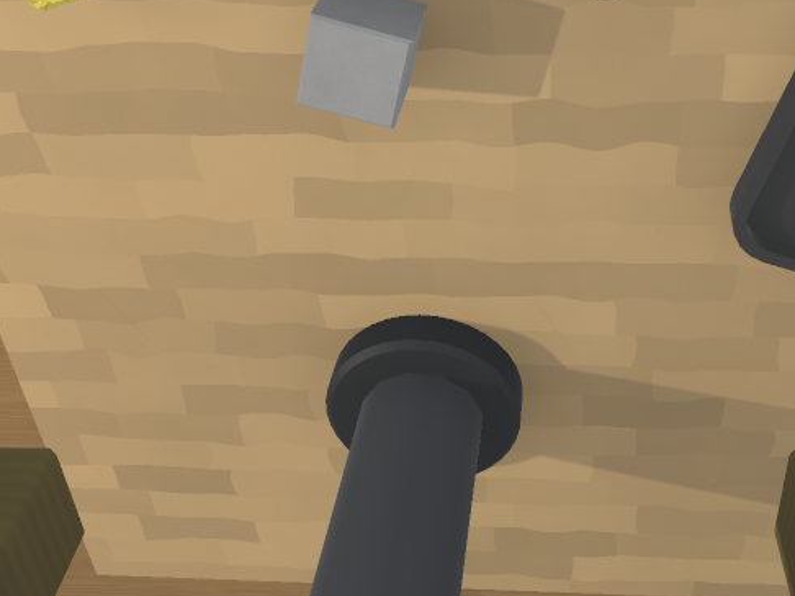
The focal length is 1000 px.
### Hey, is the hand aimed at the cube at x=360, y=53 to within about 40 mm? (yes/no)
no

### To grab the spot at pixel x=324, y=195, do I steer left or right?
left

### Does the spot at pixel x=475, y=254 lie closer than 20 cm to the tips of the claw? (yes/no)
no

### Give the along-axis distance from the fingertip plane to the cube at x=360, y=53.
25.1 cm

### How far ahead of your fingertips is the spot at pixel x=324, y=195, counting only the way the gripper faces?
28.9 cm

